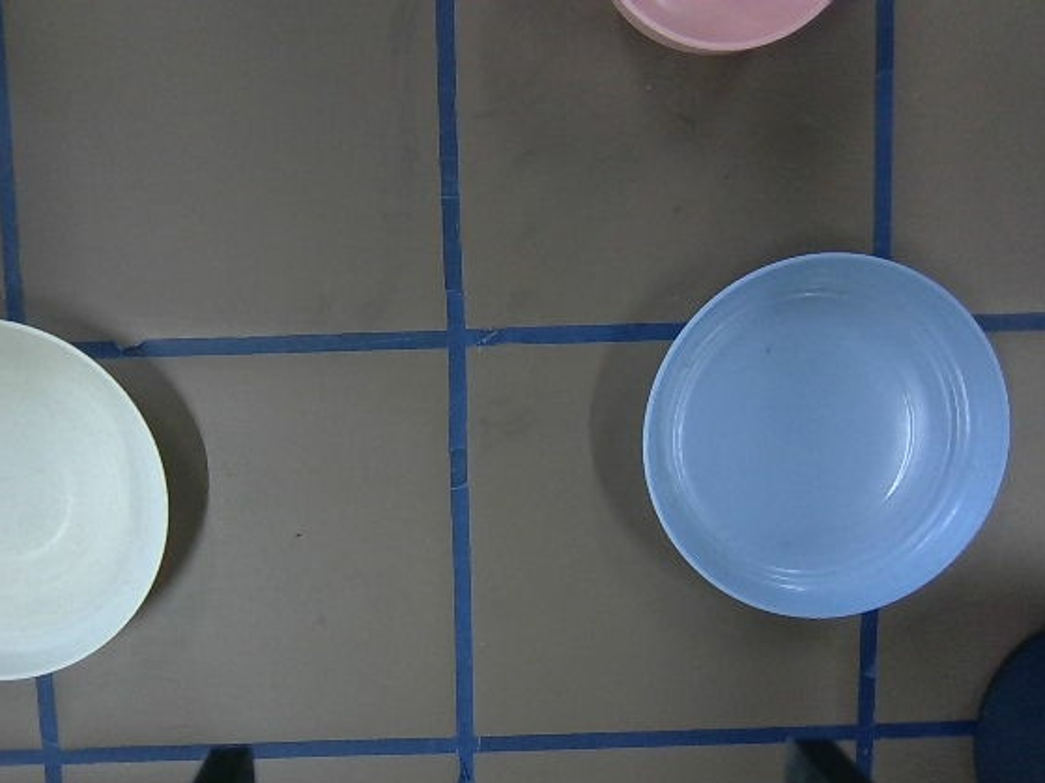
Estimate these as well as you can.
The estimated width of the blue plate at column 823, row 432 is 199 millimetres.
The estimated distance from the blue plate at column 823, row 432 to the white plate at column 0, row 494 is 469 millimetres.
